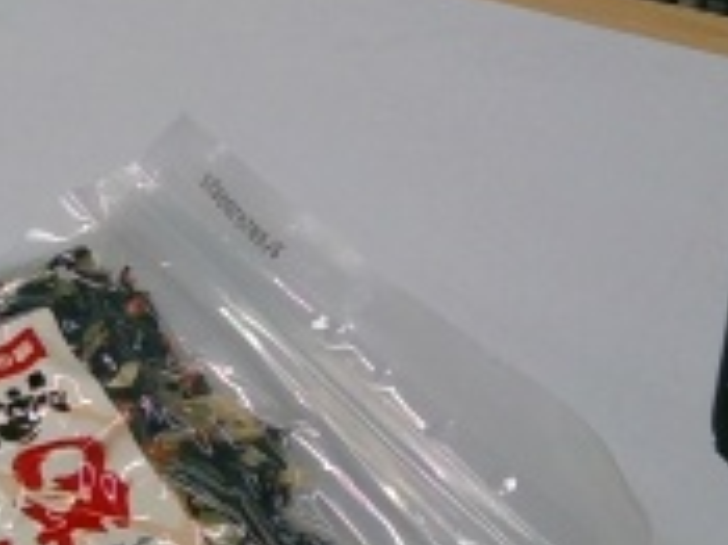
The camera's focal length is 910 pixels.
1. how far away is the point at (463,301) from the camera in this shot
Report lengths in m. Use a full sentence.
In camera coordinates, the point at (463,301) has a depth of 0.265 meters.
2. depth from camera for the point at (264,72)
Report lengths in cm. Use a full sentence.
From the viewpoint of this photo, the point at (264,72) is 35.9 centimeters away.
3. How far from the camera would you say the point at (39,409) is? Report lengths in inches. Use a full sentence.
The distance from the camera to the point at (39,409) is 8.1 inches.
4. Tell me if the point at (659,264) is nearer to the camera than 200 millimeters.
No.
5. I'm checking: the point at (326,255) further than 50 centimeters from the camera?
No.
